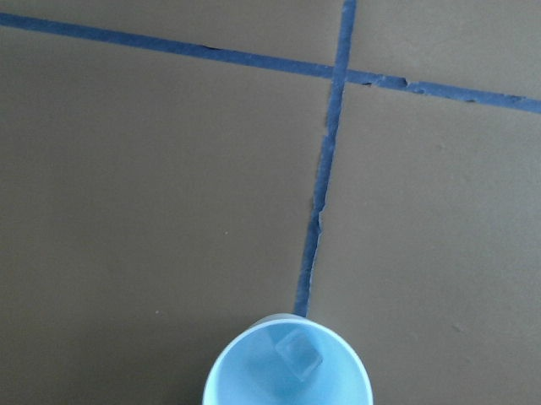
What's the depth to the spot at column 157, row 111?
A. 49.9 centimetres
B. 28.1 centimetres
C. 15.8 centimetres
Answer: B. 28.1 centimetres
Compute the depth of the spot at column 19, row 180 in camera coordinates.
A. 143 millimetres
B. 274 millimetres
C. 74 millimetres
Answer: B. 274 millimetres
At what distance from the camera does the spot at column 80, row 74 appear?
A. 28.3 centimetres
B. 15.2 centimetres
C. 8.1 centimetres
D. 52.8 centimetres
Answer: A. 28.3 centimetres
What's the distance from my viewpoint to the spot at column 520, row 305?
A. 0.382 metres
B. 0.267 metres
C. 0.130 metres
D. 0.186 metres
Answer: B. 0.267 metres
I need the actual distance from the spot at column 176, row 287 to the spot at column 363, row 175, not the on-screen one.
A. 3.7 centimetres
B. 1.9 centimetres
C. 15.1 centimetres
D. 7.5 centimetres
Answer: C. 15.1 centimetres
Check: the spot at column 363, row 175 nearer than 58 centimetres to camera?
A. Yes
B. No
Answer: A. Yes
